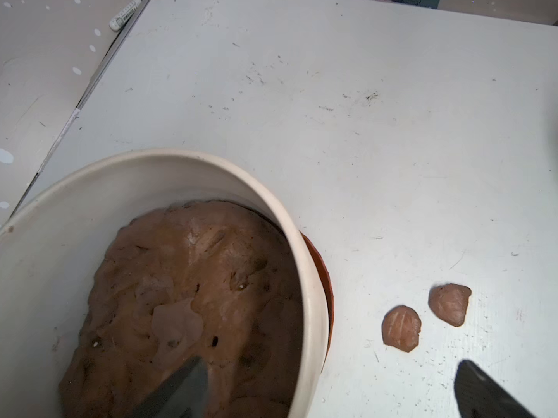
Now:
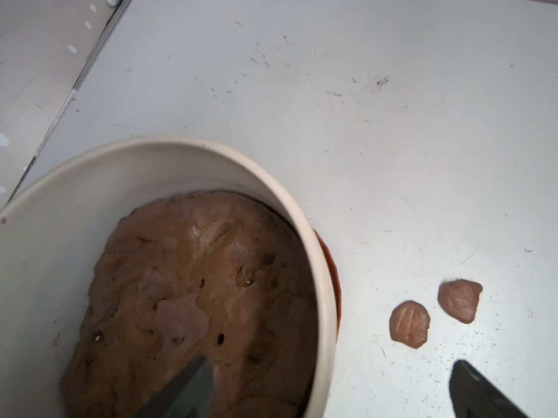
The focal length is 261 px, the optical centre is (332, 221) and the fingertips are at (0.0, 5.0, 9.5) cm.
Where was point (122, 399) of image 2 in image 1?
[118, 402]
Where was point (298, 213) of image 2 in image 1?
[284, 218]
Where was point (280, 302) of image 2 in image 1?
[271, 305]
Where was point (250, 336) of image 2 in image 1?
[243, 338]
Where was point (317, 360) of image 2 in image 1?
[302, 355]
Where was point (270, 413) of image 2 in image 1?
[261, 412]
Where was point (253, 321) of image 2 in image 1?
[246, 323]
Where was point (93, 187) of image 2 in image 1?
[95, 198]
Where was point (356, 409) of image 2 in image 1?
[350, 414]
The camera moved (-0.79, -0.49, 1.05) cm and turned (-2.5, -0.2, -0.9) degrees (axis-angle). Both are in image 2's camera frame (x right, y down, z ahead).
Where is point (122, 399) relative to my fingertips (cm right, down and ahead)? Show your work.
Same point in image 1: (118, 402)
Lens distortion: small
With the camera's turn undone = (118, 402) rotated by (2.5, 0.2, 0.9) degrees = (123, 382)
Parallax in y = 382 − 399 = -17 px
Pixels from centre = 382 − 221 = 161 px
Depth = (focal length × move down − pixels from centre × move ahead) ÷ parallax = (261 × (-0.49) − 161 × 1.05) ÷ (-17) = (-127.89 − 169.05) ÷ (-17) = -296.94 ÷ (-17) = 17.5 cm
Right of the camera ≈ -14.1 cm
Down from the camera ≈ 11.2 cm
From the fingertips = (right, down, depth) − fingertips = (-14.1, 11.2, 17.5) − (0.0, 5.0, 9.5) = (-14.1, 6.2, 8.0) cm
Is that point where the fingertips would close? no
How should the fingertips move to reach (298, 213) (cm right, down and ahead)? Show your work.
Same point in image 1: (284, 218)
Lens distortion: small
With the camera's turn undone = (284, 218) rotated by (2.5, 0.2, 0.9) degrees = (285, 206)
Parallax in x = 285 − 298 = -13 px
Pixels from centre = 285 − 332 = -47 px
Depth = (focal length × move right − pixels from centre × move ahead) ÷ parallax = (261 × (-0.79) − (-47) × 1.05) ÷ (-13) = (-206.19 − (-49.35)) ÷ (-13) = -156.84 ÷ (-13) = 12.1 cm
Right of the camera = (x − centre x) × depth ÷ focal length = (298 − 332) × 12.1 ÷ 261 = -1.6 cm
Down from the camera = (y − centre y) × depth ÷ focal length = (213 − 221) × 12.1 ÷ 261 = -0.4 cm
From the fingertips = (right, down, depth) − fingertips = (-1.6, -0.4, 12.1) − (0.0, 5.0, 9.5) = (-1.6, -5.4, 2.6) cm
Is that point where the fingertips would close? no
